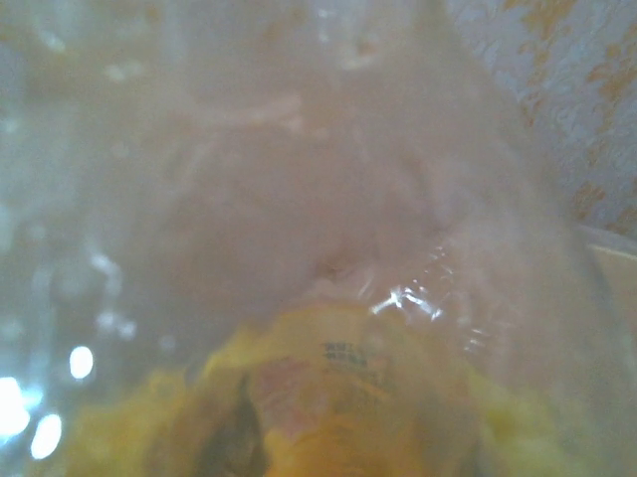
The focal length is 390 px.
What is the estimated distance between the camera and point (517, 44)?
202 mm

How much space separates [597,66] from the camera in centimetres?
23.5

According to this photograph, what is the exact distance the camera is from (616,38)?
0.227m

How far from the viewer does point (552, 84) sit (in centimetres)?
22.9

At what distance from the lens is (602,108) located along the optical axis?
26.0cm

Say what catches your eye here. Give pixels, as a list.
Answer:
- yellow-labelled bottle [338,389]

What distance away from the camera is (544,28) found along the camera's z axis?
0.665ft

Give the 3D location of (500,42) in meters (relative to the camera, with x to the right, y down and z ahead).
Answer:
(0.095, -0.101, 0.198)

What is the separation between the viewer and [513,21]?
19.3 centimetres

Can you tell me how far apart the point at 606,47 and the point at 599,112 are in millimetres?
48

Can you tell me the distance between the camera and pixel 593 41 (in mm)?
222

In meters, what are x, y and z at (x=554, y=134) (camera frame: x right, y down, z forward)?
(0.160, -0.069, 0.257)
